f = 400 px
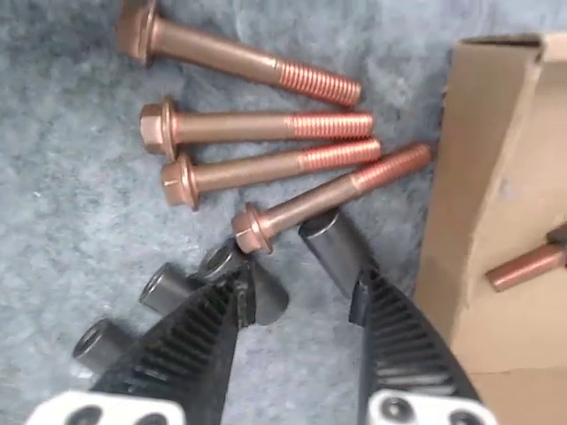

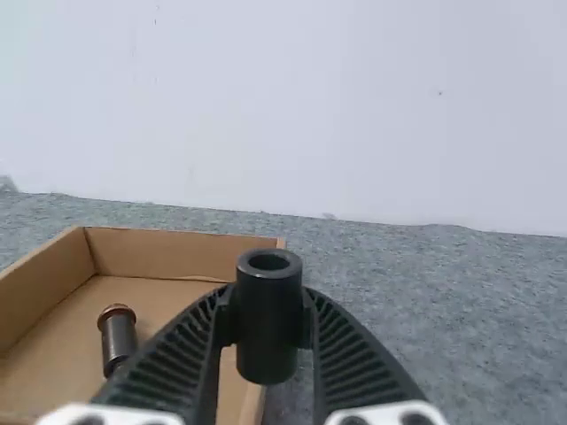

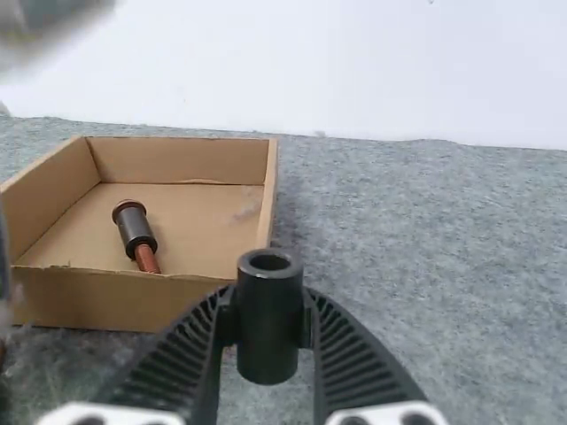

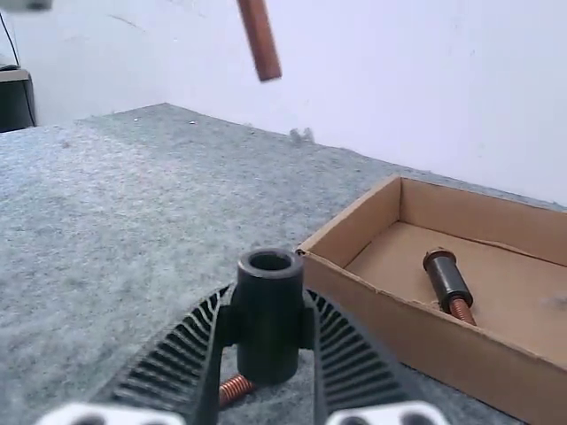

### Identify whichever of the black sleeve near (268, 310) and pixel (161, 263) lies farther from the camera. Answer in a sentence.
Of the pair the black sleeve near (268, 310) and pixel (161, 263), the one farther out is pixel (161, 263).

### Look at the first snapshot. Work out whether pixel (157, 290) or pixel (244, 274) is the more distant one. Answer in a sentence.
Between pixel (157, 290) and pixel (244, 274), the greater distance from the camera belongs to pixel (157, 290).

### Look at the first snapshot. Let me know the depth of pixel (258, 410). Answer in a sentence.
The depth of pixel (258, 410) is 7.5 inches.

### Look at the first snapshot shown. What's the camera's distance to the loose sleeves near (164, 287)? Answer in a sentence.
Relative to the camera, the loose sleeves near (164, 287) sit at a depth of 5.8 inches.

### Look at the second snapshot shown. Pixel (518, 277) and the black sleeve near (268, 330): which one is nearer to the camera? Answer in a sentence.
Comparing how far pixel (518, 277) and the black sleeve near (268, 330) are from the camera, the nearer is the black sleeve near (268, 330).

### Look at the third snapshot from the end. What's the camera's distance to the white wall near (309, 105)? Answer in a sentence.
The photo places the white wall near (309, 105) at a depth of 14.8 inches.

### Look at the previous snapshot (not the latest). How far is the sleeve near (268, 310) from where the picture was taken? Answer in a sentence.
From the lens, the sleeve near (268, 310) is about 4.4 inches away.

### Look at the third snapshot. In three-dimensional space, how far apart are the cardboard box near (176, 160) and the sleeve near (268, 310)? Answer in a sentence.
The segment joining the cardboard box near (176, 160) and the sleeve near (268, 310) has a length of 8.7 inches.

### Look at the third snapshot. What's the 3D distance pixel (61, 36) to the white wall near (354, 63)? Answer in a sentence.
Going straight from pixel (61, 36) to the white wall near (354, 63) covers 11.7 inches.

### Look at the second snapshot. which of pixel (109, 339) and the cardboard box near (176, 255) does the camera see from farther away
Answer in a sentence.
Of pixel (109, 339) and the cardboard box near (176, 255), the more distant from the viewpoint is the cardboard box near (176, 255).

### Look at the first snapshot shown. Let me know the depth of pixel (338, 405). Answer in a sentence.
Pixel (338, 405) has a depth from the camera of 7.6 inches.

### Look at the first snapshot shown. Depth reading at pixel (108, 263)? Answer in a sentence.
The scene depth at pixel (108, 263) is 6.1 inches.

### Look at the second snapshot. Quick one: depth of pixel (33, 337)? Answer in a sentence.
Seen from the camera, pixel (33, 337) lies at a depth of 9.2 inches.

